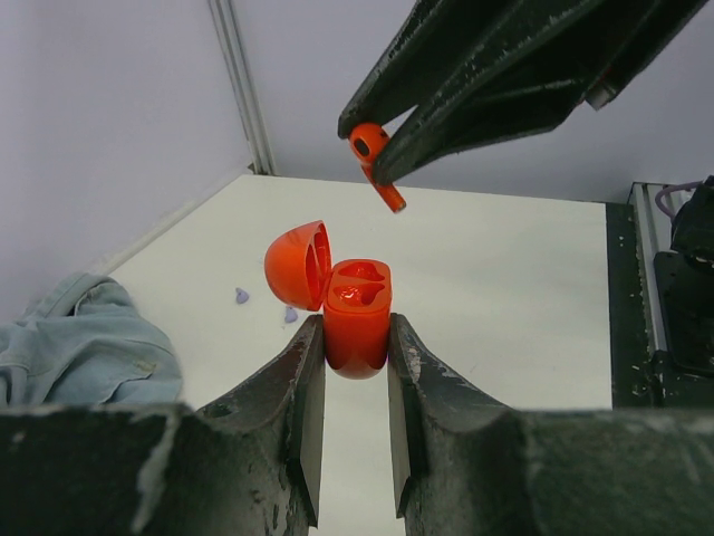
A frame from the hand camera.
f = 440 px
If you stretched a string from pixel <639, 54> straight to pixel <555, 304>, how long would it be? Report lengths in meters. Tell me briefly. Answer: It's about 0.412 metres.
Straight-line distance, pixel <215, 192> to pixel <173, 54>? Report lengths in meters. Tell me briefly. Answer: My estimate is 0.256 metres.
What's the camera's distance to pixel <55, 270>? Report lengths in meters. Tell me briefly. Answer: I'd say 0.611 metres.
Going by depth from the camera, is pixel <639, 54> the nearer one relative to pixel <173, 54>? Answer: Yep
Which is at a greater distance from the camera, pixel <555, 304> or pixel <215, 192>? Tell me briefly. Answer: Looks like pixel <215, 192>.
